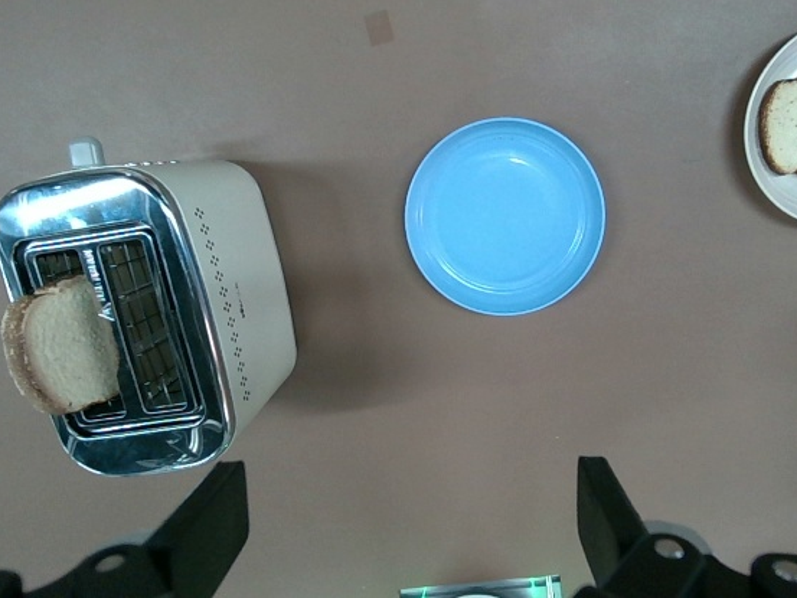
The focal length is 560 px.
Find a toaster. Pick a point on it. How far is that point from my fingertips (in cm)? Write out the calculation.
Where the fingertips would meet: pixel (416, 469), depth: about 16.4 cm
Toaster: pixel (169, 238), depth: about 41.5 cm
Forward = object depth - fingertip depth = 41.5 - 16.4 = 25.1 cm
Right of the fingertips: about -20.0 cm
Down from the fingertips: about -7.7 cm
Distance = sqrt(forward^2 + right^2 + down^2) = sqrt(25.1^2 + (-20.0)^2 + (-7.7)^2) = 33.0 cm
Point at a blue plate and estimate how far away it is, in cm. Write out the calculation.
Pixel: (506, 215)
Edge pixels: (405, 216), (604, 216)
Size in pixels = 604 - 405 = 199 px
True size: about 20.0 cm
Distance = focal length * true size / size in pixels = 560 * 20.0 / 199 = 56.3 cm
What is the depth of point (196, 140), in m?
0.582
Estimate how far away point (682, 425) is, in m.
0.619
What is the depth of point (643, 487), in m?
0.636
